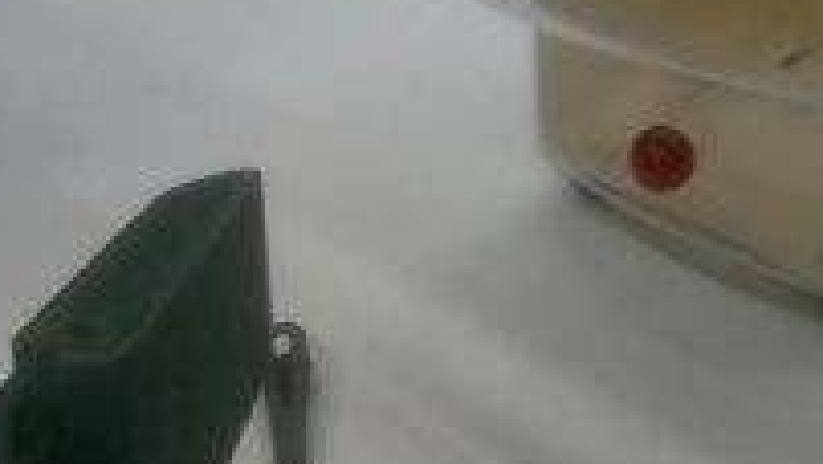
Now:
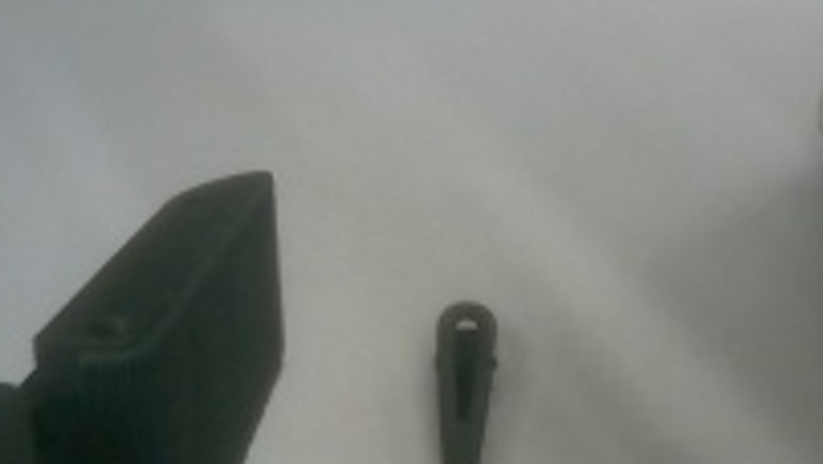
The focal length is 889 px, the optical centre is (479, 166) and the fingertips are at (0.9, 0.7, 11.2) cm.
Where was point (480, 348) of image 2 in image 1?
[295, 354]
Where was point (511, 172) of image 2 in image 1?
[312, 239]
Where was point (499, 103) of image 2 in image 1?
[297, 196]
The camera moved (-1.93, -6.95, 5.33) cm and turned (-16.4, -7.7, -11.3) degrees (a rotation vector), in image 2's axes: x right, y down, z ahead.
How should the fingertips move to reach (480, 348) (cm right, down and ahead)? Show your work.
Same point in image 1: (295, 354)
Lens distortion: small
With the camera's turn undone = (295, 354) rotated by (16.4, 7.7, 11.3) degrees = (411, 70)
Shift in y = 70 - 348 = -278 px
Pixels from centre = 70 - 166 = -96 px
Depth = (focal length * move down - pixels from centre * move ahead) / shift = (889 * (-6.95) - (-96) * 5.33) / (-278) = (-6178.55 - (-511.68)) / (-278) = -5666.87 / (-278) = 20.4 cm
Right of the camera = (x - centre x) * depth / focal length = (480 - 479) * 20.4 / 889 = 0.0 cm
Down from the camera = (y - centre y) * depth / focal length = (348 - 166) * 20.4 / 889 = 4.2 cm
From the fingertips = (right, down, depth) - fingertips = (0.0, 4.2, 20.4) - (0.9, 0.7, 11.2) = (-0.9, 3.5, 9.2) cm
Between the fingers? no
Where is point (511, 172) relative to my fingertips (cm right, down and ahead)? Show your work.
Same point in image 1: (312, 239)
Lens distortion: small
With the camera's turn undone = (312, 239) rotated by (16.4, 7.7, 11.3) degrees = (445, -39)
Shift in y = -39 - 172 = -211 px
Pixels from centre = -39 - 166 = -205 px
Depth = (focal length * move down - pixels from centre * move ahead) / shift = (889 * (-6.95) - (-205) * 5.33) / (-211) = (-6178.55 - (-1092.65)) / (-211) = -5085.9 / (-211) = 24.1 cm
Right of the camera = (x - centre x) * depth / focal length = (511 - 479) * 24.1 / 889 = 0.9 cm
Down from the camera = (y - centre y) * depth / focal length = (172 - 166) * 24.1 / 889 = 0.2 cm
From the fingertips = (right, down, depth) - fingertips = (0.9, 0.2, 24.1) - (0.9, 0.7, 11.2) = (0.0, -0.5, 12.9) cm
Between the fingers? no
